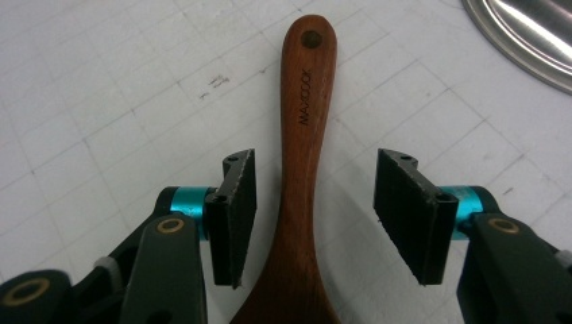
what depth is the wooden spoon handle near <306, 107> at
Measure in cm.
Roughly 11.5 centimeters.
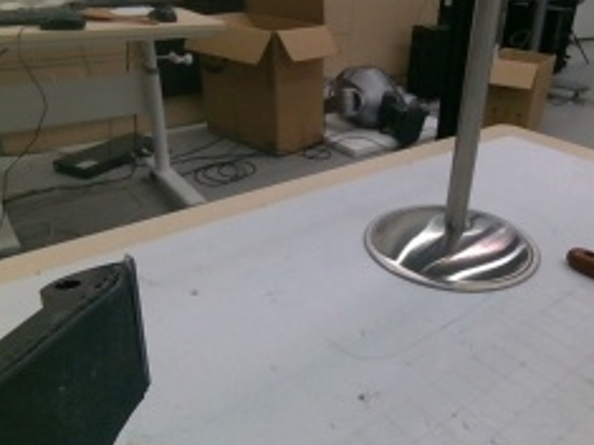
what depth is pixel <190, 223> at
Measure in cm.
Roughly 50.9 centimeters.
